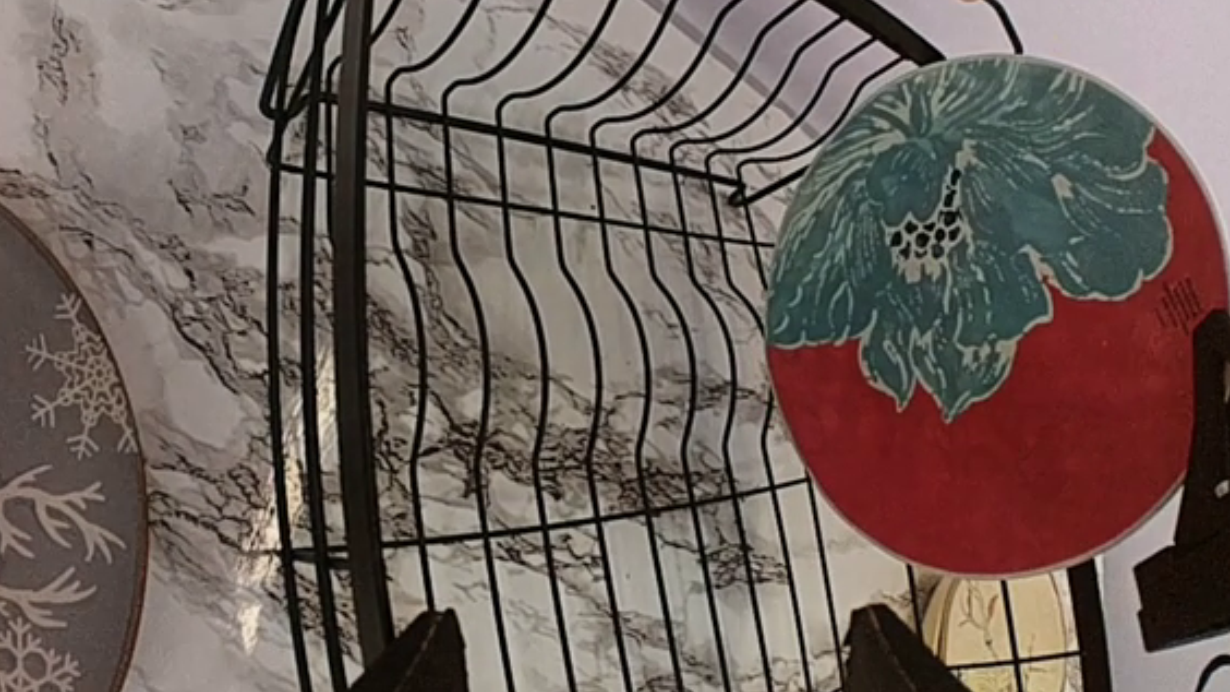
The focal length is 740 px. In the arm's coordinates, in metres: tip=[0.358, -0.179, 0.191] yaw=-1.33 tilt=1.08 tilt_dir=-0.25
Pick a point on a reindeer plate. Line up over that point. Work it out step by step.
Reindeer plate: pixel (40, 476)
Going straight down, the gripper lands at: (308, 607)
Offset right in the image ≈ -0.098 m
Offset up in the image ≈ 0.025 m
Image right, in the arm's axes = (cos(yaw), sin(yaw)) = (cos(-1.33), sin(-1.33)) = (0.238, -0.971)
Image up, in the arm's axes = (-sin(yaw), cos(yaw)) = (0.971, 0.238)
Move = offset right · image right + offset up · image up = -0.098 · (0.238, -0.971) + 0.025 · (0.971, 0.238) = (0.001, 0.101) m
Target = tip + move = (0.358, -0.179) + (0.001, 0.101) = (0.359, -0.078) m
Length of the move = √(0.001² + 0.101²) = 0.101 m
Already lined up (within 0.02 m)? 0.101 ≥ 0.02, so no
